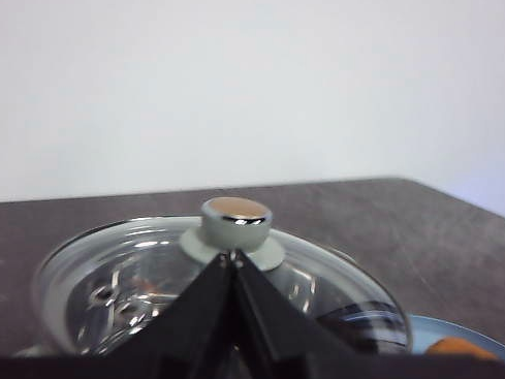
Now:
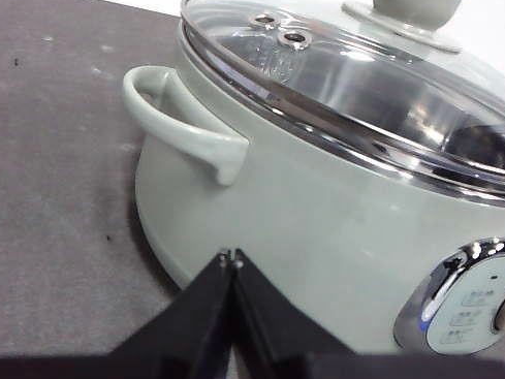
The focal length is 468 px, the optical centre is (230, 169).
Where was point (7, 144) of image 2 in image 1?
out of view
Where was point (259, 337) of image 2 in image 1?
on the gripper
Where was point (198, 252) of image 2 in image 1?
out of view
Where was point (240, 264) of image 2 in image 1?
on the gripper
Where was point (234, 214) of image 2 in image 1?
out of view
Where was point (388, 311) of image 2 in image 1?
out of view
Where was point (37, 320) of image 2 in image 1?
out of view
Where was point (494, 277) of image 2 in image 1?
out of view
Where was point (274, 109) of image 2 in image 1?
out of view
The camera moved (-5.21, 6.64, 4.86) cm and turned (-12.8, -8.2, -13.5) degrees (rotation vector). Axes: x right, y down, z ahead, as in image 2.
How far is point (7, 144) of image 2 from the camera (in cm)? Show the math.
Same point in image 1: out of view, so can't triangulate
Depth by eye ≈ 35.1 cm
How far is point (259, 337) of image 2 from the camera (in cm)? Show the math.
Same point in image 1: it moves with the camera, so can't triangulate
Depth by eye ≈ 8.4 cm
